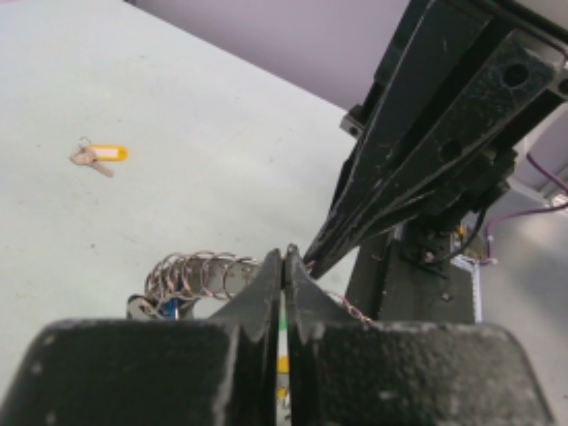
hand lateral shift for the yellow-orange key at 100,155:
Left by 22 centimeters.
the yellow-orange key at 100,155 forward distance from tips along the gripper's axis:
24 centimeters.
